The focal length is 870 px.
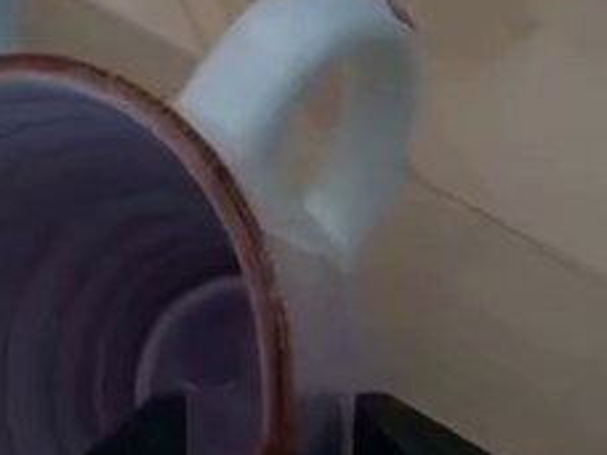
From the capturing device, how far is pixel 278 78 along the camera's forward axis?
0.362ft

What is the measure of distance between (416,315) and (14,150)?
0.312 feet

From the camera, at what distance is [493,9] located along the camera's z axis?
34.5cm

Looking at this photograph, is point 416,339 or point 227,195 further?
point 416,339

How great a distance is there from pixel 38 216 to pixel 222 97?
4.5cm

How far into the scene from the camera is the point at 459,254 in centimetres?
18.4

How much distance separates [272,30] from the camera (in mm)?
113

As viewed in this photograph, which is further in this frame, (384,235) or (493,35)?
(493,35)

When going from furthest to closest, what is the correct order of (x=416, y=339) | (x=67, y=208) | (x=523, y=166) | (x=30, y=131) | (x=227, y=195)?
1. (x=523, y=166)
2. (x=416, y=339)
3. (x=67, y=208)
4. (x=30, y=131)
5. (x=227, y=195)

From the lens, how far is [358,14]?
11.7 centimetres

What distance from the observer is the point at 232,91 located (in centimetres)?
10.9

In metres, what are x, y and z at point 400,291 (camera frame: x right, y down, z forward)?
(0.020, 0.014, 0.186)

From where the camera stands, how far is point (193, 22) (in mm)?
384

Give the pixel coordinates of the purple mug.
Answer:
(17, 309)

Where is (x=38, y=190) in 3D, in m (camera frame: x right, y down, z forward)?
(-0.041, -0.006, 0.130)

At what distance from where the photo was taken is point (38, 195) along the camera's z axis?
13.1 centimetres

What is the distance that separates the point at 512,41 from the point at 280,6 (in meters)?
0.244

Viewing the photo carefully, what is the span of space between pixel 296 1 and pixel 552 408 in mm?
100
